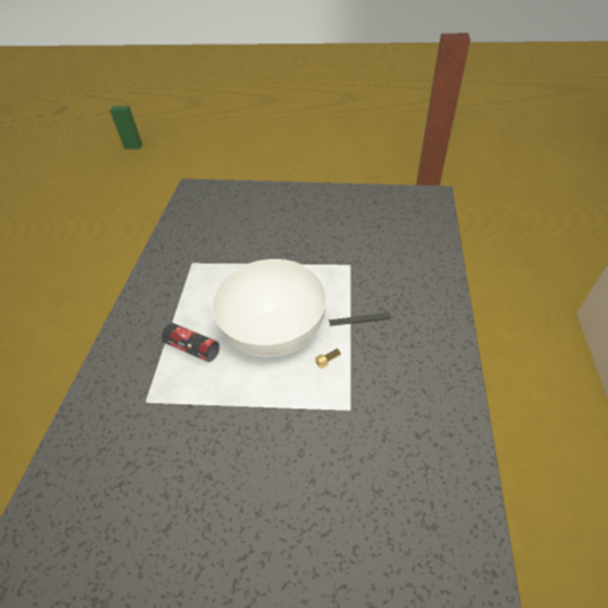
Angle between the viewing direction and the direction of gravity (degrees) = 41
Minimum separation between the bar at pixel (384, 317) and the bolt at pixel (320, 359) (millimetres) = 78
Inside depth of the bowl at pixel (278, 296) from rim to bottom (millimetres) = 112
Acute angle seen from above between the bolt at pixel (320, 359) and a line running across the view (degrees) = 33
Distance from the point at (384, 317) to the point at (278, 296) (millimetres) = 271
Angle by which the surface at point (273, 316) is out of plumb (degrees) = 90
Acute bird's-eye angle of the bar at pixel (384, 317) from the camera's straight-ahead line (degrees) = 86
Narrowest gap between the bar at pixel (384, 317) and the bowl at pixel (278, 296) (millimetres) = 43
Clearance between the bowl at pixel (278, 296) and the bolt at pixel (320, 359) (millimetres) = 37
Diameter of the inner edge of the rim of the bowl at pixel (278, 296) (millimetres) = 255
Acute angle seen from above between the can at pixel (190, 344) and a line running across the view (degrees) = 27
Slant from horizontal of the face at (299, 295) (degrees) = 47
